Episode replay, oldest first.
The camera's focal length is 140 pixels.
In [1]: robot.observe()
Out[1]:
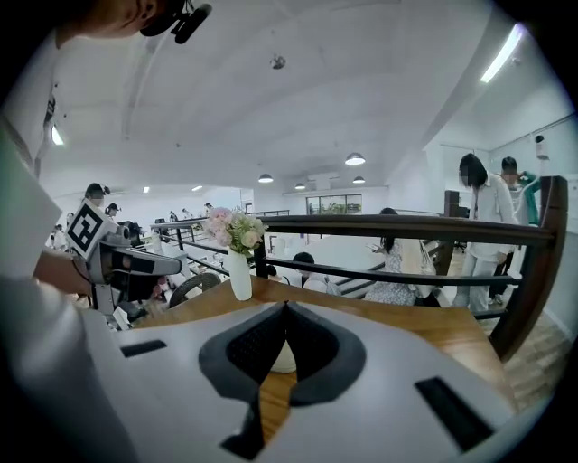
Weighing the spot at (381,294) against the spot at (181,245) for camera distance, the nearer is the spot at (381,294).
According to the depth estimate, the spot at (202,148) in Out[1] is 3.4 meters from the camera.
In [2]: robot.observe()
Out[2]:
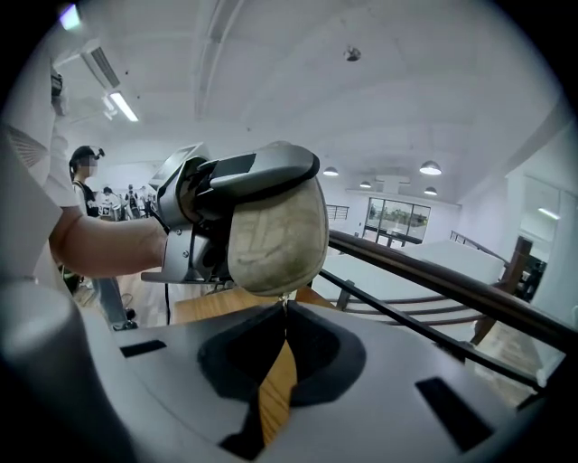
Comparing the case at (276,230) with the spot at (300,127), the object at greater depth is the spot at (300,127).
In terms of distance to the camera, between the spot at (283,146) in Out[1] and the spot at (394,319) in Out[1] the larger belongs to the spot at (283,146) in Out[1].
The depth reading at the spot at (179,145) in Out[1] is 2.8 meters.
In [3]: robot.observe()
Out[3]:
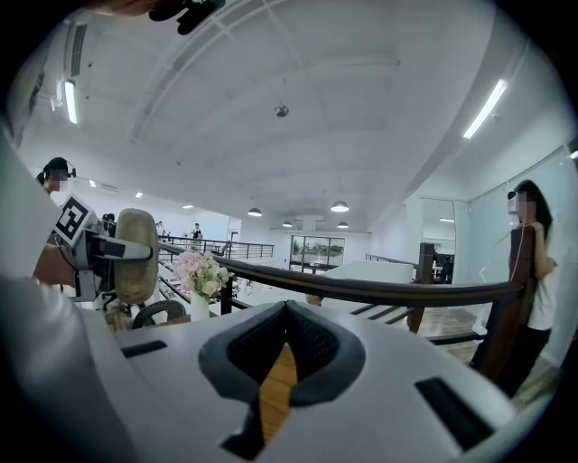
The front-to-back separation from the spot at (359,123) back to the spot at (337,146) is 0.7 meters.
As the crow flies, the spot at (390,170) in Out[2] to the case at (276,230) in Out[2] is 6.4 meters.
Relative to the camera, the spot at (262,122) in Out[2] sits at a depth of 3.2 meters.
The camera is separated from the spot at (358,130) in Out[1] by 3.0 meters.
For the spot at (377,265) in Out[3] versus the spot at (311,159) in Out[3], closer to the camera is the spot at (377,265) in Out[3].
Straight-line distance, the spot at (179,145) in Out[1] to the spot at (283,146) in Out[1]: 3.1 meters.
